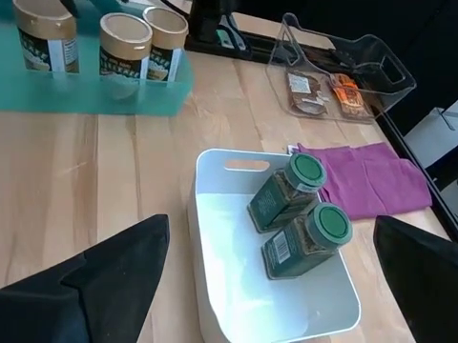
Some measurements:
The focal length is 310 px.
- Wrist camera view: which way, up or down, to aim the gripper at the white tray at (221, 285)? Use a full sentence.
- To line up on the white tray at (221, 285), the camera view shows the gripper should go down.
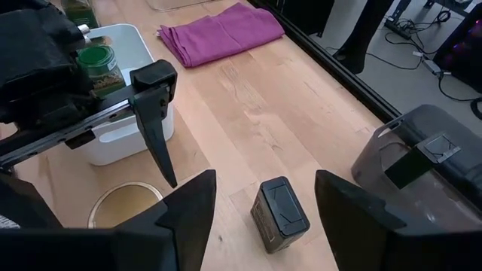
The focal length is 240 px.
- Wrist camera view: which way, up or down, to aim the gripper at the small dark tin at (279, 213)? Use a full sentence.
- To line up on the small dark tin at (279, 213), the camera view shows the gripper should go down.
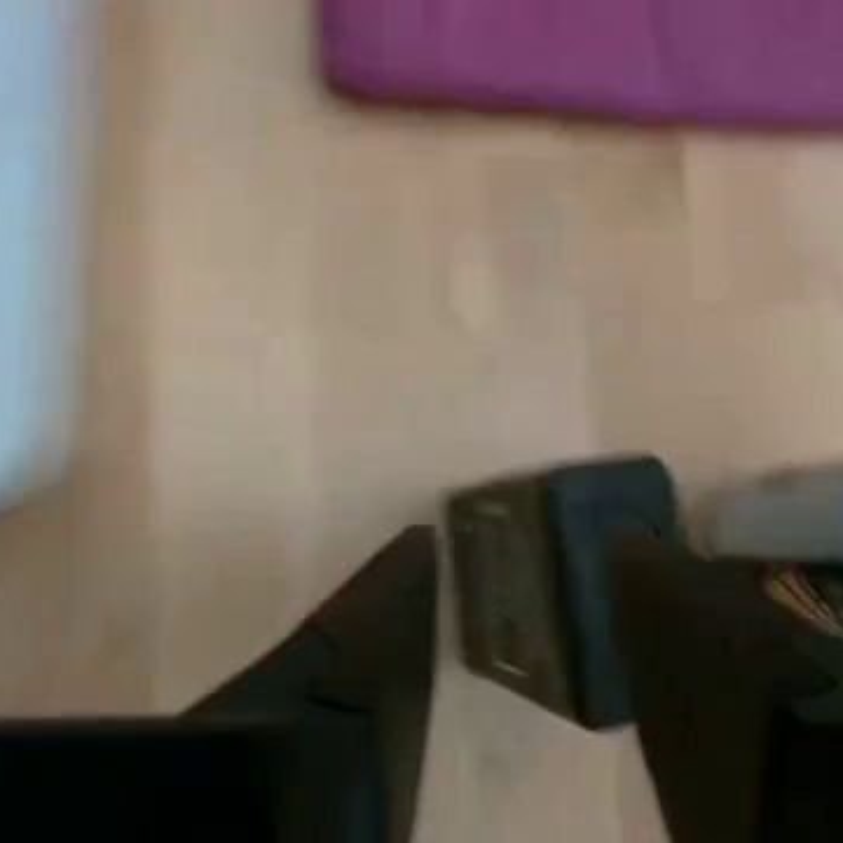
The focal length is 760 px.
- Wrist camera view: which way, up or down, to aim the gripper at the small dark box at (542, 588)? Use a full sentence.
- To line up on the small dark box at (542, 588), the camera view shows the gripper should go down.
